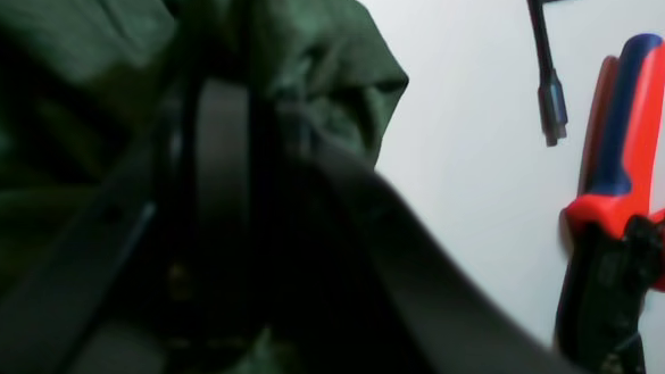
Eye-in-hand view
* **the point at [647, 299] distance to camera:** 0.365 meters
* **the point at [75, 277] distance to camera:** 0.069 meters
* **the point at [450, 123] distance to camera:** 0.290 meters
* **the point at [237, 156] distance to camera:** 0.099 meters
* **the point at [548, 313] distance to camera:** 0.320 meters
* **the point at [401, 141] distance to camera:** 0.273 meters
